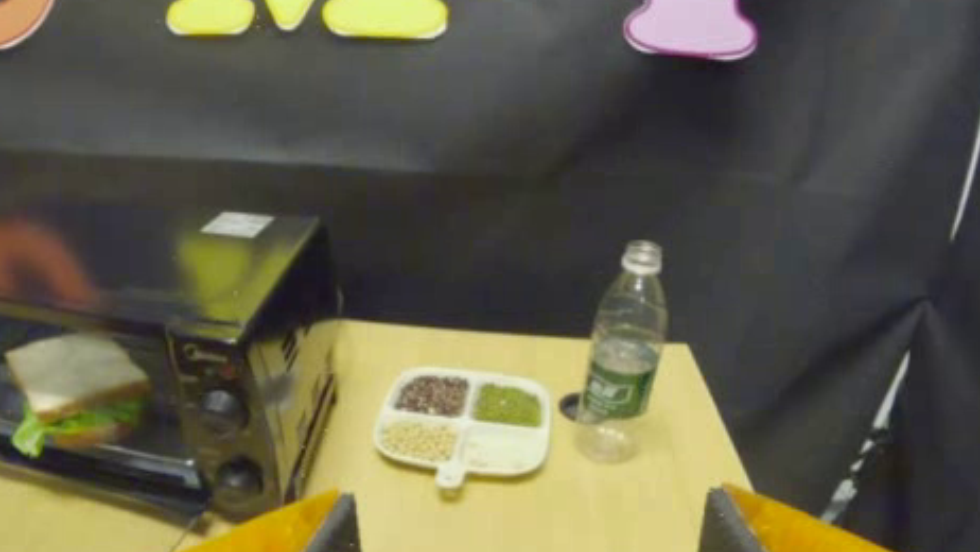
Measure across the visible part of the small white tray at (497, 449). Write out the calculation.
Actual size: about 16.5 cm
Edges: (377, 421), (547, 445)
Apparent size = sqrt((547 - 377)^2 + (445 - 421)^2) = 172 px
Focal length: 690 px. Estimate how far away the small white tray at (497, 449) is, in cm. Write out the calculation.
Depth = focal length * actual size / apparent size = 690 * 16.5 / 172 = 66.2 cm
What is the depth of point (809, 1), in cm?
75.7
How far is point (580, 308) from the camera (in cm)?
88.5
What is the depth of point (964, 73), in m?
0.757
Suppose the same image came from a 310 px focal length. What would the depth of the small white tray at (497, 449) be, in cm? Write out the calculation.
Depth = focal length * actual size / apparent size = 310 * 16.5 / 172 = 29.7 cm
